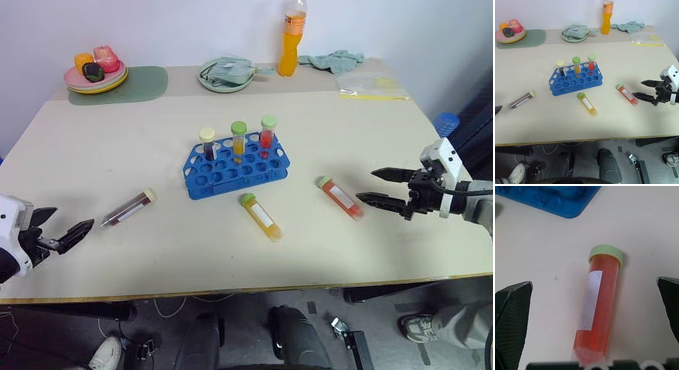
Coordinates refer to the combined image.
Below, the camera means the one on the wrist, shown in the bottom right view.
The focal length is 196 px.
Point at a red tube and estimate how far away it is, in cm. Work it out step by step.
Location: (598, 310)
Edges: (583, 303), (612, 308)
Apparent size = sqrt((612 - 583)^2 + (308 - 303)^2) = 29 px
Actual size: about 2.6 cm
Depth = focal length * actual size / apparent size = 196 * 2.6 / 29 = 17.6 cm
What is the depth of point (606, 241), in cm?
22.5
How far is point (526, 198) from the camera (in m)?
0.263
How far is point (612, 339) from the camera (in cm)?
17.7
